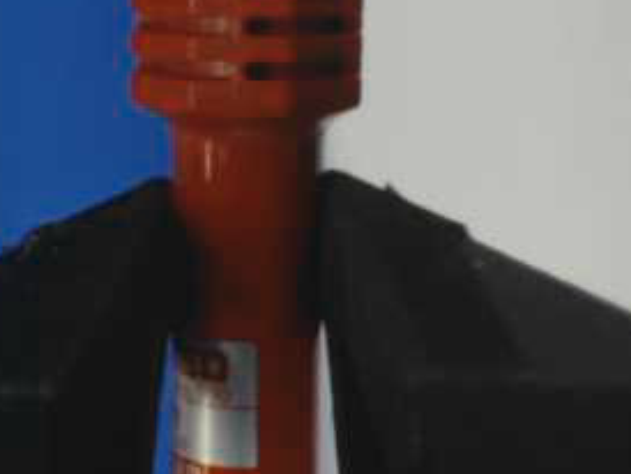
How far from the camera would you say the spot at (196, 44) is? ~14.8cm
I need the actual distance from the spot at (365, 208) to the spot at (79, 254), not the on-screen one. ~2.9cm
Determine whether the spot at (10, 424) is positioned at a distance of less than 16cm from the camera. yep
Taking depth into account, what's the distance between the spot at (567, 185) and the spot at (583, 224)? ~0.9cm
How far do you reckon the spot at (10, 424) is from the spot at (565, 130)? ~24.4cm
Guess how far the spot at (365, 208) is from the lens. ~13.6cm
Give me the range from the camera to the spot at (79, 254). ~11.9cm
Tell me the distance from the camera to the spot at (583, 224). ~31.7cm
